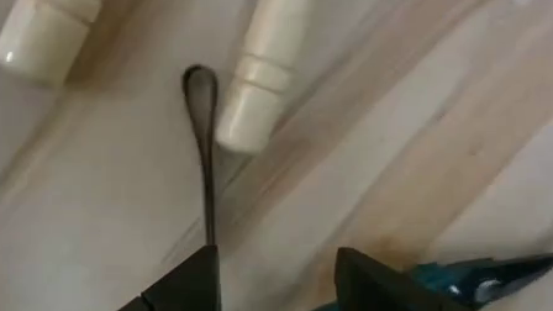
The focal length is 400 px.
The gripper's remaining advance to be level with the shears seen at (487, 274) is 45 mm.
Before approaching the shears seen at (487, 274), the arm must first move 90 mm to the right and 31 mm down.
